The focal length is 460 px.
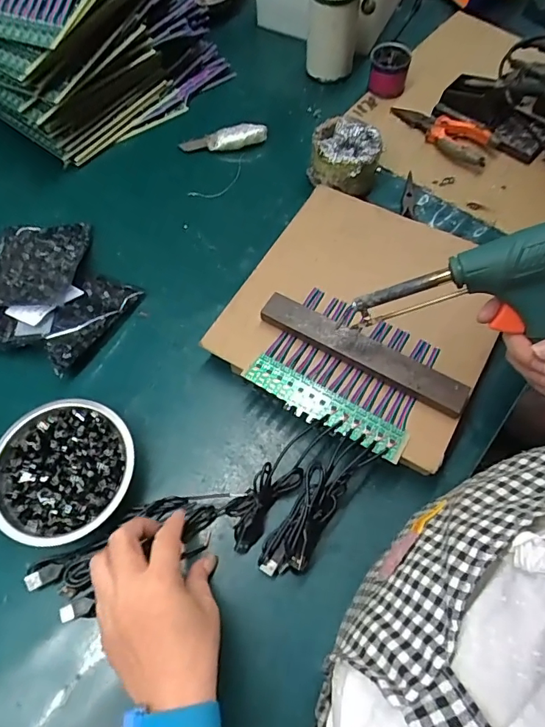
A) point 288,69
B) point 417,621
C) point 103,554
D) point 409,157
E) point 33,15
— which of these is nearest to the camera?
point 417,621

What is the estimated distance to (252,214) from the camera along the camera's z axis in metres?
0.60

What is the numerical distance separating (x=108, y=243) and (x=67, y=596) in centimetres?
39.5

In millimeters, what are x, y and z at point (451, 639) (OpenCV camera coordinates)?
(87, 134, 225)

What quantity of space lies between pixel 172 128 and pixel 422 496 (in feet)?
2.01

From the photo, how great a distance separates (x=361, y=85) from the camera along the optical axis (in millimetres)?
710

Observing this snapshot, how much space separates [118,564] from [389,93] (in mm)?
717

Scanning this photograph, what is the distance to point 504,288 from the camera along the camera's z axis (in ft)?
1.22

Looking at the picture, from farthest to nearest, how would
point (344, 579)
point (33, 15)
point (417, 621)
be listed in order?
point (33, 15), point (344, 579), point (417, 621)

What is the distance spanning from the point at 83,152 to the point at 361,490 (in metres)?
0.58

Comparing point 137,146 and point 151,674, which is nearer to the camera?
point 151,674

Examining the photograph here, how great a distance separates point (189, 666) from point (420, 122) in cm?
70.6

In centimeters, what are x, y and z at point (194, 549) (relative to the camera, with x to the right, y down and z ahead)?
(-7.1, 16.9, 42.3)

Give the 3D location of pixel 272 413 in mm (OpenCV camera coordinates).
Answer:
(0, 51, 476)

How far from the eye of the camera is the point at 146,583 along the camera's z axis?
33.7 centimetres

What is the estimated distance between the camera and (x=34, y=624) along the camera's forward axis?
0.39 meters

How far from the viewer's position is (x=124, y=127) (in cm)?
67.5

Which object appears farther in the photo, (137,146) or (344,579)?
(137,146)

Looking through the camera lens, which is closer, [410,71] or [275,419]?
[275,419]

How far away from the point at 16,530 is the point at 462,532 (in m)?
0.36

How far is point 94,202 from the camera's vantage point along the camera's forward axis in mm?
605

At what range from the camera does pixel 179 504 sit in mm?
425

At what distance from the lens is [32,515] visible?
1.352 feet
